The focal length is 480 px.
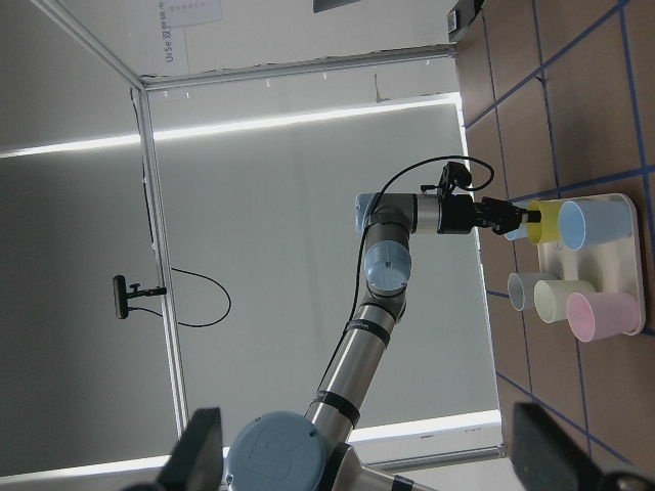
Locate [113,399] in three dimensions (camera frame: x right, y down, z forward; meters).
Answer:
(-1.145, 0.815, 2.514)

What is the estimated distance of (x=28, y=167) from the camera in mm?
2494

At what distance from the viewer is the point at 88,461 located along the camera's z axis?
252.6cm

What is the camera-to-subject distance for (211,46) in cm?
258.1

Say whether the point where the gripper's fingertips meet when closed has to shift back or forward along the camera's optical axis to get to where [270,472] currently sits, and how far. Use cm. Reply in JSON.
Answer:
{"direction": "forward", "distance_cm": 35.0}

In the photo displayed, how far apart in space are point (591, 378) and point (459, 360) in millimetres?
1667

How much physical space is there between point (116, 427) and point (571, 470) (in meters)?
2.836

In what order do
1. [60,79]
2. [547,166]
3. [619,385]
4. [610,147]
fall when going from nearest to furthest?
[610,147]
[619,385]
[547,166]
[60,79]

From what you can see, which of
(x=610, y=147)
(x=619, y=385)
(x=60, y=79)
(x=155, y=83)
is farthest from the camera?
(x=60, y=79)

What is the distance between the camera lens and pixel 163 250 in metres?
1.381

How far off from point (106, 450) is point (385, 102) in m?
2.364

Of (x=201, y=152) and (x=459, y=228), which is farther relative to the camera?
(x=201, y=152)

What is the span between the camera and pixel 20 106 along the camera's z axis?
97.81 inches

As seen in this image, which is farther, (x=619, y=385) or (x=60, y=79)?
(x=60, y=79)

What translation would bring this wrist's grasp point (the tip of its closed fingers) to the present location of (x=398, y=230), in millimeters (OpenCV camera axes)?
(103, -82, 632)

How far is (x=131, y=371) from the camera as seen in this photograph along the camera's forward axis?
250.9cm

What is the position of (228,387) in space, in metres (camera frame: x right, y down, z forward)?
(-0.542, 0.762, 2.561)

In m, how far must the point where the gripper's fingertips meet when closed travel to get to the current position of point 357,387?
0.595

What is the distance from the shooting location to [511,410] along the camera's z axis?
1322 mm

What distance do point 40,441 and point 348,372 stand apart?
8.297 feet

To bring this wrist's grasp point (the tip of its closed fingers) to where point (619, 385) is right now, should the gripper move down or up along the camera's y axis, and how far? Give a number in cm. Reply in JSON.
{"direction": "down", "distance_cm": 17.8}

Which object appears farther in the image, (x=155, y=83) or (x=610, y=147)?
(x=155, y=83)

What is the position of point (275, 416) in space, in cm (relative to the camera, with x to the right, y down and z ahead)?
(-6.3, 20.1, 55.8)

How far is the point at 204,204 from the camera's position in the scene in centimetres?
255.2

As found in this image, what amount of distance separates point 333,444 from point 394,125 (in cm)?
214.3

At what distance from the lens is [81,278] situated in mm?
2505

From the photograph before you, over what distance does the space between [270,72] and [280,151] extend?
1111mm
